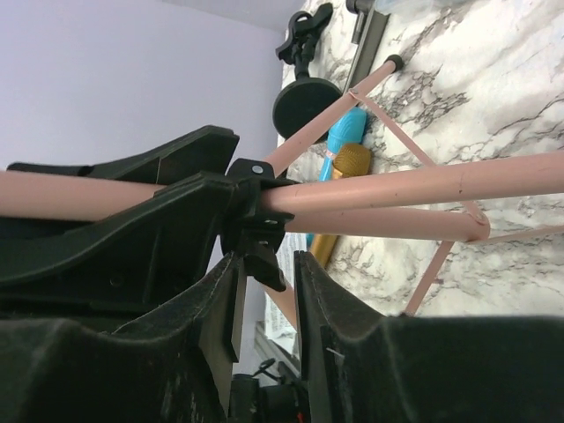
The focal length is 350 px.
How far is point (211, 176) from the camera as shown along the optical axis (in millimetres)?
133

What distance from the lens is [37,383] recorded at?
3.4 centimetres

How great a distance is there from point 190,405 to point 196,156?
0.106 meters

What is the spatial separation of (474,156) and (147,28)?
2.511ft

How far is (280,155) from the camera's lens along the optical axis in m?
0.219

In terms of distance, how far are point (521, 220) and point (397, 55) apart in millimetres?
241

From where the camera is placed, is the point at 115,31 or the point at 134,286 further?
the point at 115,31

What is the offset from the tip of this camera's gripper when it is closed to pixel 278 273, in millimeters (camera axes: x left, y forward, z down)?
(-3, 9, 8)

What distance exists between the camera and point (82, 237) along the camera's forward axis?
14.5 cm

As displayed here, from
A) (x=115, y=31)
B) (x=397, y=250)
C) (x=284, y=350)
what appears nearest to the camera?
(x=397, y=250)

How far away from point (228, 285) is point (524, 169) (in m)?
0.105

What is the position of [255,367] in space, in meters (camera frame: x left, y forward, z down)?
(0.074, 0.866, 0.385)

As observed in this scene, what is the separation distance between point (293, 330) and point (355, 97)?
1.594 feet

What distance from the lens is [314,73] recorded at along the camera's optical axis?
65.0 centimetres

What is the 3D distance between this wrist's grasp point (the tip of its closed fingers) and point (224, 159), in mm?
49

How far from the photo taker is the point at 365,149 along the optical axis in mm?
438

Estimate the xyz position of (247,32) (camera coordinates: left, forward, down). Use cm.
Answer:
(9.3, 85.0, -45.0)

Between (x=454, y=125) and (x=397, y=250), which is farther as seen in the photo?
(x=397, y=250)

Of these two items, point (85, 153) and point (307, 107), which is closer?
point (307, 107)

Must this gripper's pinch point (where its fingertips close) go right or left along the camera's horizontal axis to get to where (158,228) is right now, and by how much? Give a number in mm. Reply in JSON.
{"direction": "left", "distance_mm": 47}

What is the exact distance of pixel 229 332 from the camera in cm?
11.5

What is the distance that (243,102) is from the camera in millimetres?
847

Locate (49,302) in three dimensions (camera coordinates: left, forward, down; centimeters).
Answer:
(10.9, 15.9, 4.1)

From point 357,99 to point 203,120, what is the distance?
23.35 inches

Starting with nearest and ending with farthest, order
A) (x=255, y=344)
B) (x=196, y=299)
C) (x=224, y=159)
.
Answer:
1. (x=196, y=299)
2. (x=224, y=159)
3. (x=255, y=344)

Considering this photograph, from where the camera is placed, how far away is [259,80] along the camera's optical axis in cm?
85.9

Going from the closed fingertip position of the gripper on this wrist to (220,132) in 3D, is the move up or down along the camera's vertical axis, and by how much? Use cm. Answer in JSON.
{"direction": "up", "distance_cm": 5.4}
